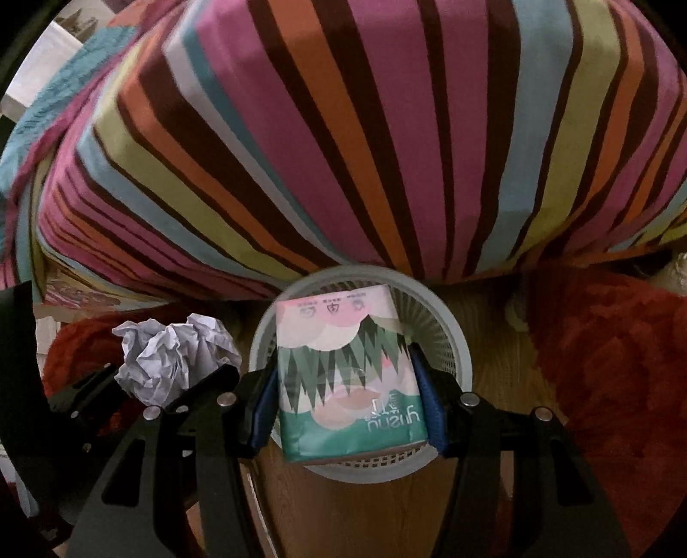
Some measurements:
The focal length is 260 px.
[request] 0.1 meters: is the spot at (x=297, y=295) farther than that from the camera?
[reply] Yep.
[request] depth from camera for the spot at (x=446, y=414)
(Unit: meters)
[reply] 0.072 meters.
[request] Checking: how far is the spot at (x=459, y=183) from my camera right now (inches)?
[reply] 5.6 inches.
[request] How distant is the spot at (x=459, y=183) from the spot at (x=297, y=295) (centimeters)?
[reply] 21.5 centimeters.
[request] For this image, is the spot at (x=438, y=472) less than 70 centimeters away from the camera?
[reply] Yep.
